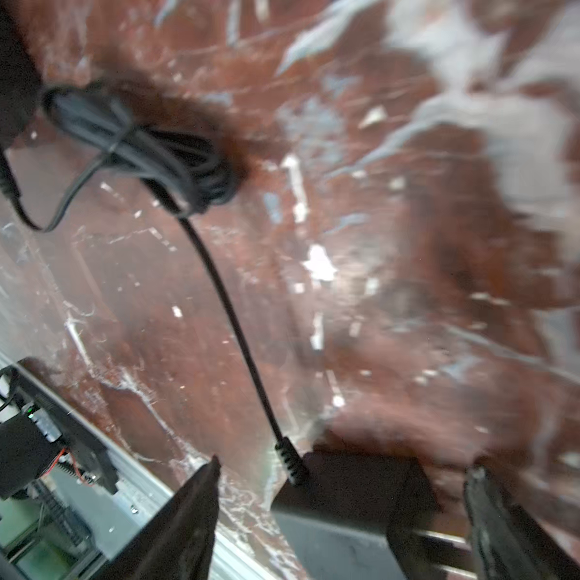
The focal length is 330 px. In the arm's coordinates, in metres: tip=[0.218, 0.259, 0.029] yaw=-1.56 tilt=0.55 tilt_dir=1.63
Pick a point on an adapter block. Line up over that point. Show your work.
Adapter block: pixel (362, 522)
Going straight down, the gripper lands at: (366, 425)
Offset right in the picture ~ 0.010 m
Offset up in the picture ~ -0.011 m
Picture right, in the arm's axes = (cos(yaw), sin(yaw)) = (cos(-1.56), sin(-1.56)) = (0.011, -1.000)
Picture up, in the arm's axes = (-sin(yaw), cos(yaw)) = (1.000, 0.011)
Move = offset right * picture right + offset up * picture up = 0.010 * (0.011, -1.000) + (-0.011) * (1.000, 0.011) = (-0.011, -0.010) m
New position = tip + move = (0.218, 0.259) + (-0.011, -0.010) = (0.207, 0.249) m
Length of the move = sqrt((-0.011)**2 + (-0.010)**2) = 0.015 m
Lined up already (within 0.02 m)? 0.015 < 0.02, so yes
